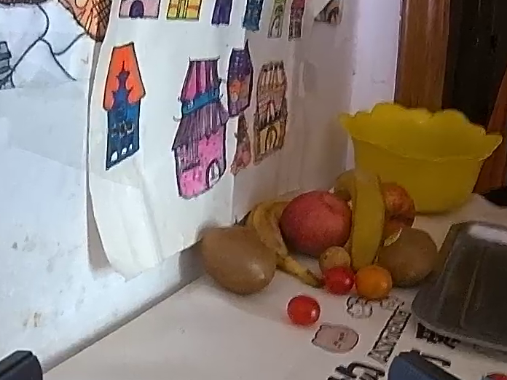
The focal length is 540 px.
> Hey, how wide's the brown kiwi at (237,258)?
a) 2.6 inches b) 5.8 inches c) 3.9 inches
a)
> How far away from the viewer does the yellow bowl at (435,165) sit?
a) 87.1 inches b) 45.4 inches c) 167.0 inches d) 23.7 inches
d)
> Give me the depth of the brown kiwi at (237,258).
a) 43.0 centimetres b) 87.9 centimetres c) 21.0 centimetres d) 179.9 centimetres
a)
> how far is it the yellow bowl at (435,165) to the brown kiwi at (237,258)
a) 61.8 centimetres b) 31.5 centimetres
b)
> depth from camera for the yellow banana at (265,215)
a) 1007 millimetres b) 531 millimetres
b)
